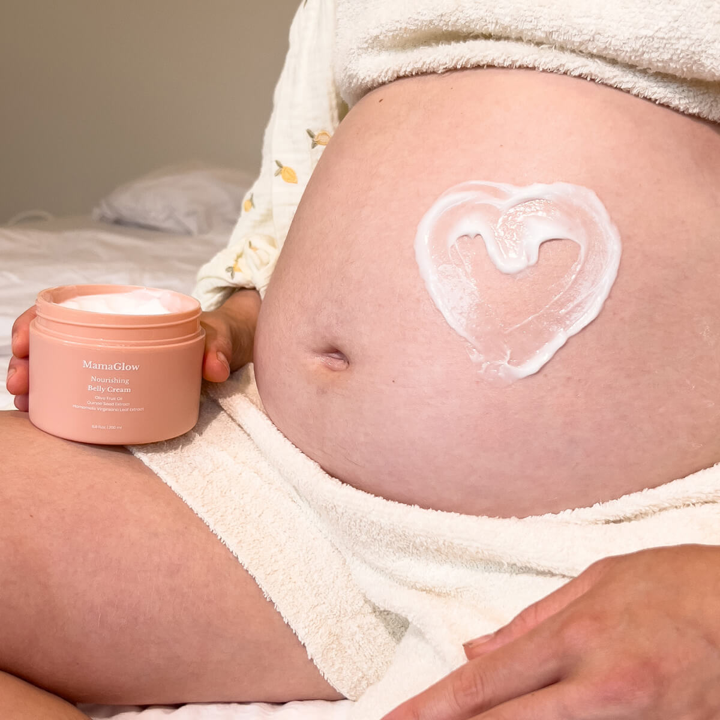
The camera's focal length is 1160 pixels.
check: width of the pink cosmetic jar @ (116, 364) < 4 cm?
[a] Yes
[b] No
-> b
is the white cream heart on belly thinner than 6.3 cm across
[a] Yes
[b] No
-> b
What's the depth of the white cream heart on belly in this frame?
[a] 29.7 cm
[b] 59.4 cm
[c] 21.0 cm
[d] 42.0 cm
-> b
